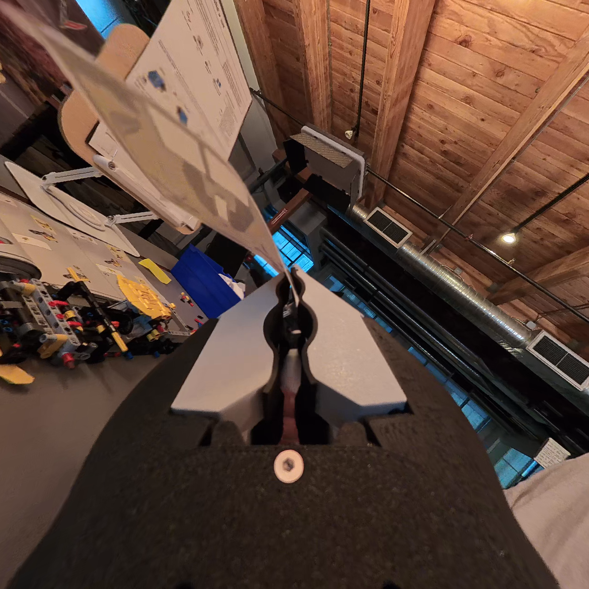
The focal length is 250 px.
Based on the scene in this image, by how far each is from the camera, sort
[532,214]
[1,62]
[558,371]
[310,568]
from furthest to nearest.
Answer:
[558,371], [532,214], [1,62], [310,568]

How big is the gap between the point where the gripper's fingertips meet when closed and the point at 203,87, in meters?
0.629

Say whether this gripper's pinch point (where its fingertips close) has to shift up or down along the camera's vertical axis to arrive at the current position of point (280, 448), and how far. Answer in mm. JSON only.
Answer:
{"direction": "down", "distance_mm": 47}

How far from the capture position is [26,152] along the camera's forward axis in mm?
2301

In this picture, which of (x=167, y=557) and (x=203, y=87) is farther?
(x=203, y=87)

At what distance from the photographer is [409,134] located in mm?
3100

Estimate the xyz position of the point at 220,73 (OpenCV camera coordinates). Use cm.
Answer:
(-17.4, -52.2, 58.4)

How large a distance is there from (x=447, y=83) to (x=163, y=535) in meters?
3.460

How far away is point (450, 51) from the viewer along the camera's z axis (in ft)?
7.162

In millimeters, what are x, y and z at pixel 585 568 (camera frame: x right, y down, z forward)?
(216, 203, 183)

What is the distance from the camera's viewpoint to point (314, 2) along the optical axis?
101.83 inches

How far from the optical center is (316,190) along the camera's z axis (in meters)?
1.055

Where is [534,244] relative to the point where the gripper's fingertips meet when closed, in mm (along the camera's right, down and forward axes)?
(2866, -578, 2802)

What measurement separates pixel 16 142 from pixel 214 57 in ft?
5.656

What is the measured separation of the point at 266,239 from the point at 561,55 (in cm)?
299.0

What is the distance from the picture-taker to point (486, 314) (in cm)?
335.2

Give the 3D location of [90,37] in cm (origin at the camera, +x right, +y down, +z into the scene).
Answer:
(-28.4, -35.7, 34.4)

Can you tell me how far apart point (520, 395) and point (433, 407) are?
22.217 feet

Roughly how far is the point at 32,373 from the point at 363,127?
14.402 ft

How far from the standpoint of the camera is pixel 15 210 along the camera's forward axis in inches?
13.23

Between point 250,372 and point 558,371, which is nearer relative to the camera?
point 250,372

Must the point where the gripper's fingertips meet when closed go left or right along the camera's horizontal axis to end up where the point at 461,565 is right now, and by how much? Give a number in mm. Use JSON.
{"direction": "right", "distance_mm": 26}

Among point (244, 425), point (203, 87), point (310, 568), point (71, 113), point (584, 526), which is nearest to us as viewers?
point (310, 568)

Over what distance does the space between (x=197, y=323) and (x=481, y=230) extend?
13.309ft

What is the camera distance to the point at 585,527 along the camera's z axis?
20.2 centimetres

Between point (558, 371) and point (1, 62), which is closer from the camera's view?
point (1, 62)

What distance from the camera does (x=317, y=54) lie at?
3.023 metres
